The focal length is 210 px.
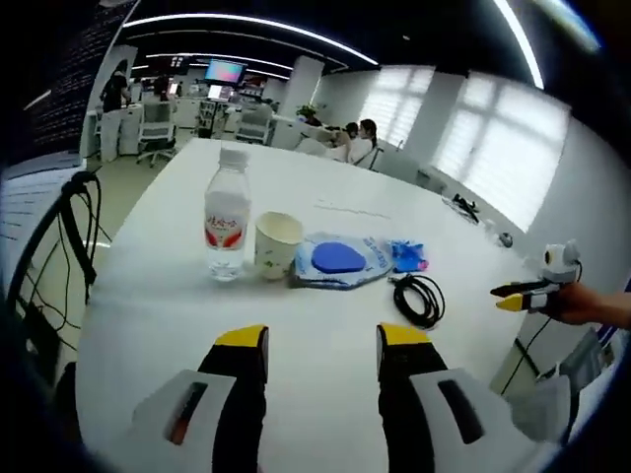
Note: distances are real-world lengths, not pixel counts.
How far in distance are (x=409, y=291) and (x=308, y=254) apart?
0.217 metres

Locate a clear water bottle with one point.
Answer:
[227,217]

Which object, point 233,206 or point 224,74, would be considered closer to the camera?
point 233,206

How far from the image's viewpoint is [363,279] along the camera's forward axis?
14.02 inches

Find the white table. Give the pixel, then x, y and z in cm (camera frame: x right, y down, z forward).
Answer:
[177,296], at (-18.8, 7.9, 21.6)

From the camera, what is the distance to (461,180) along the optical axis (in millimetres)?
2281

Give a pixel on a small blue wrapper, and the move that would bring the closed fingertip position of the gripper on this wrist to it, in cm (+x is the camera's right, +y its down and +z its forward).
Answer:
(406, 255), offset (20.7, -0.1, 35.1)

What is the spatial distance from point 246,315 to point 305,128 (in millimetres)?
3290

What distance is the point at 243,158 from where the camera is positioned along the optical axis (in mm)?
197

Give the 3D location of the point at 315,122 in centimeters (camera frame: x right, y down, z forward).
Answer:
(-11.3, -201.5, 335.4)

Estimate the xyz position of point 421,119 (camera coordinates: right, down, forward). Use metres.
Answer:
(1.664, -1.938, 2.825)

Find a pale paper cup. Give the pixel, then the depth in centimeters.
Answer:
(277,242), 25.1 centimeters

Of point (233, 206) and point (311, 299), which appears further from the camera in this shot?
point (311, 299)

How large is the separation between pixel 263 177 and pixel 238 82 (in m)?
2.952

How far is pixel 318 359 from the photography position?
0.220 m

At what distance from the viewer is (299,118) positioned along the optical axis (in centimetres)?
329.9

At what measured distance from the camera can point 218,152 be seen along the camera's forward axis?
702 mm

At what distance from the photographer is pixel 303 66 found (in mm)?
4562

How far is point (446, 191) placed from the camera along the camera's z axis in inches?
98.66

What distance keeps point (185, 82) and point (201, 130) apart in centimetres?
120.2

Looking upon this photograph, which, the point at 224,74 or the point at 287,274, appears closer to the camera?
the point at 287,274
